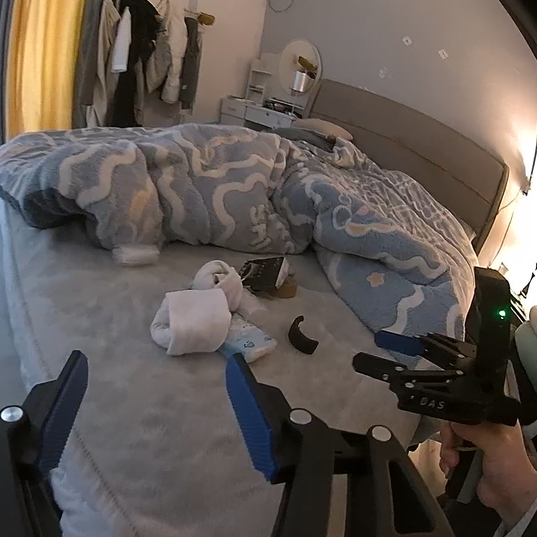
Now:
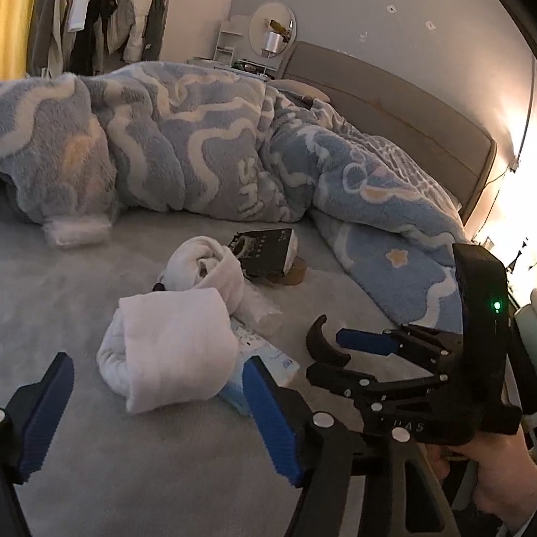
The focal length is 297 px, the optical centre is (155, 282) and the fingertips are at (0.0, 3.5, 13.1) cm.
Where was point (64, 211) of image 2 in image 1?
[128, 241]
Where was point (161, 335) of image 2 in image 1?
[189, 311]
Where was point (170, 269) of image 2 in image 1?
[196, 280]
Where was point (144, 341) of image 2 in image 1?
[179, 314]
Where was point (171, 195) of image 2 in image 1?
[201, 233]
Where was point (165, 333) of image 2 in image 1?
[191, 311]
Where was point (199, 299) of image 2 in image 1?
[212, 294]
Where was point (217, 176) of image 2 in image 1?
[234, 219]
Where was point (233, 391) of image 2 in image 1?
[228, 350]
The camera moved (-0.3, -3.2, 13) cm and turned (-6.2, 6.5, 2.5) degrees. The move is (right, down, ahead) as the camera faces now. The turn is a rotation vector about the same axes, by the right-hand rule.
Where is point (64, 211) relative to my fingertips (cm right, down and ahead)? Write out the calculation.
Same point in image 1: (128, 241)
Lens distortion: too large to triangulate
Depth by eye ≈ 25.9 cm
Right of the camera ≈ -8.4 cm
Down from the camera ≈ -6.5 cm
Offset = (right, down, depth) − fingertips = (-8.4, -6.5, 25.9) − (0.0, 3.5, 13.1) = (-8.4, -10.0, 12.8) cm
If I closed now, would that point be between the fingertips? no
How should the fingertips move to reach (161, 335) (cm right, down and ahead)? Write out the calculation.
Same point in image 1: (189, 311)
Lens distortion: small
With the camera's turn undone = (189, 311) rotated by (6.2, -6.5, -2.5) degrees = (156, 278)
Shift in y = 278 − 335 = -57 px
Pixels from centre = 278 − 282 = -4 px
Depth = (focal length × move down − pixels from centre × move ahead) ÷ shift = (297 × (-3.2) − (-4) × 13) ÷ (-57) = (-950.4 − (-52)) ÷ (-57) = -898.4 ÷ (-57) = 15.8 cm
Right of the camera = (x − centre x) × depth ÷ focal length = (161 − 155) × 15.8 ÷ 297 = 0.3 cm
Down from the camera = (y − centre y) × depth ÷ focal length = (335 − 282) × 15.8 ÷ 297 = 2.8 cm
Offset = (right, down, depth) − fingertips = (0.3, 2.8, 15.8) − (0.0, 3.5, 13.1) = (0.3, -0.7, 2.7) cm
If I closed now, would that point be between the fingertips? no
